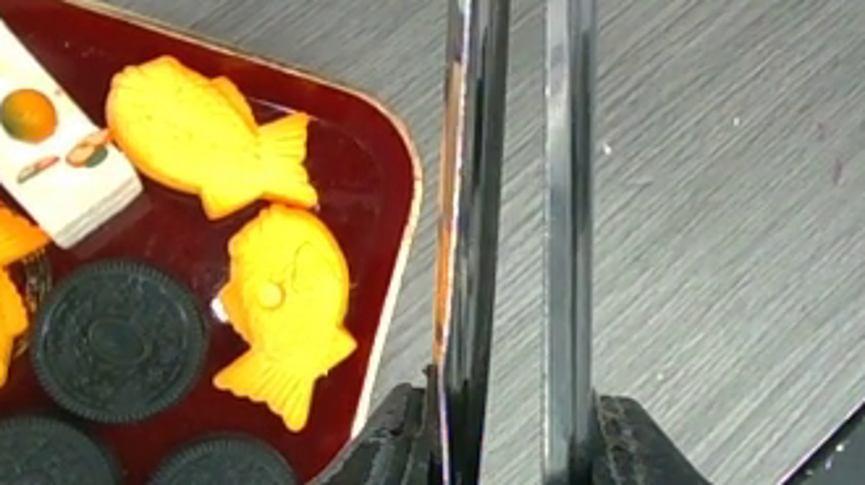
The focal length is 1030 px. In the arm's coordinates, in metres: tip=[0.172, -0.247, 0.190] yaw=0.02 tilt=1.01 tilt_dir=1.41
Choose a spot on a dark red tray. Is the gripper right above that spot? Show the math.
Dark red tray: pixel (365, 171)
Going straight down, the gripper lands at: (365, 410)
Error right in the image ≈ -0.003 m
Error up in the image ≈ 0.071 m
Image right, in the arm's axes = (cos(yaw), sin(yaw)) = (cos(0.02), sin(0.02)) = (1.000, 0.020)
Image up, in the arm's axes = (-sin(yaw), cos(yaw)) = (-0.020, 1.000)
Move = error right * image right + error up * image up = -0.003 * (1.000, 0.020) + 0.071 * (-0.020, 1.000) = (-0.004, 0.071) m
Target = tip + move = (0.172, -0.247) + (-0.004, 0.071) = (0.168, -0.176) m
Distance to move = sqrt((-0.004)^2 + 0.071^2) = 0.071 m
Lined up (within 0.02 m)? 0.071 >= 0.02, so no
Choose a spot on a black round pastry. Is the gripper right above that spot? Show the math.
Black round pastry: pixel (121, 336)
Going straight down, the gripper lands at: (365, 410)
Error right in the image ≈ -0.070 m
Error up in the image ≈ 0.020 m
Image right, in the arm's axes = (cos(yaw), sin(yaw)) = (cos(0.02), sin(0.02)) = (1.000, 0.020)
Image up, in the arm's axes = (-sin(yaw), cos(yaw)) = (-0.020, 1.000)
Move = error right * image right + error up * image up = -0.070 * (1.000, 0.020) + 0.020 * (-0.020, 1.000) = (-0.070, 0.019) m
Target = tip + move = (0.172, -0.247) + (-0.070, 0.019) = (0.102, -0.228) m
Distance to move = sqrt((-0.070)^2 + 0.019^2) = 0.073 m
Lined up (within 0.02 m)? 0.073 >= 0.02, so no
